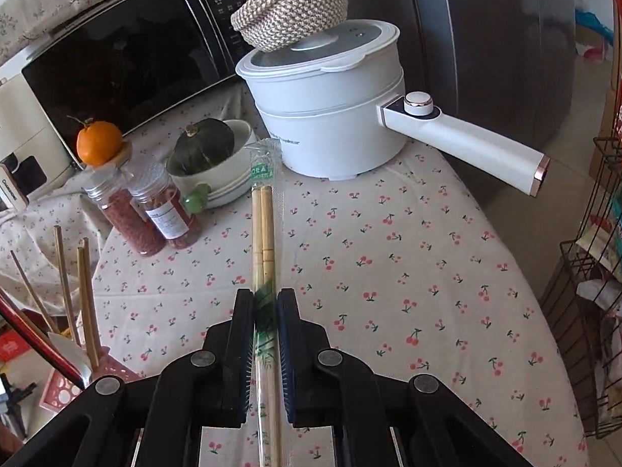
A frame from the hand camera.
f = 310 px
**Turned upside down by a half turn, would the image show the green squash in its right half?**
Yes.

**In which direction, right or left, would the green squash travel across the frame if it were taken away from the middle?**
Left.

